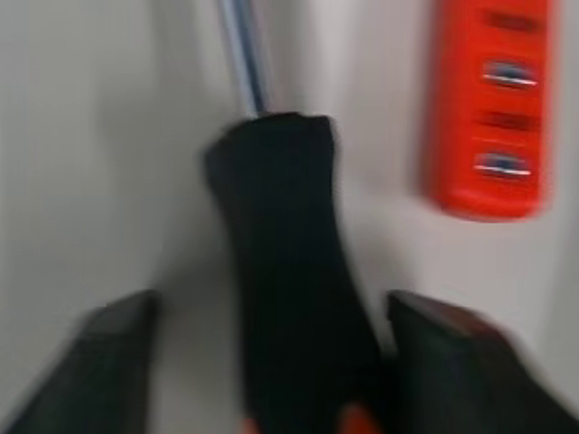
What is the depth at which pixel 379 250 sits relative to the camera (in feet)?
0.357

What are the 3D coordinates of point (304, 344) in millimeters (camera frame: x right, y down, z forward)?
(2, 18, 96)

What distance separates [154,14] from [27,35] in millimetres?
18

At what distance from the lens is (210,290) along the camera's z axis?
100 mm

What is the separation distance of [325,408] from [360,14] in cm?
6.1

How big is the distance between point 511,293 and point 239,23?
6.0 cm

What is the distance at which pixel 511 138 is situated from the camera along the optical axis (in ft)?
0.370

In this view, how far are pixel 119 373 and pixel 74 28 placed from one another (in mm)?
50

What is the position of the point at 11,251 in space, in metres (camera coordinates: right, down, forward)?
(-0.038, 0.005, 0.092)

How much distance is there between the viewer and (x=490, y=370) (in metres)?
0.080

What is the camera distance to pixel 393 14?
114 millimetres

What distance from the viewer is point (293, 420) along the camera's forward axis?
0.301ft

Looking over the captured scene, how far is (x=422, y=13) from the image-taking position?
0.381 feet

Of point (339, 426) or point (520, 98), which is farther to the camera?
point (520, 98)

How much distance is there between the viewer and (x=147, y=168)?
0.323 feet

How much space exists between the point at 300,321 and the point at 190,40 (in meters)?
0.044

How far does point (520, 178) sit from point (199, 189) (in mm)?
50

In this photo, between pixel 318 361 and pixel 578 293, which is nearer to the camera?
pixel 318 361

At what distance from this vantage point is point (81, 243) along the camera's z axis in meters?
0.095

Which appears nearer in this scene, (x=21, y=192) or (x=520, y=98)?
(x=21, y=192)

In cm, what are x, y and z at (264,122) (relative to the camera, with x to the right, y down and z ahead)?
(-0.4, -1.4, 10.4)
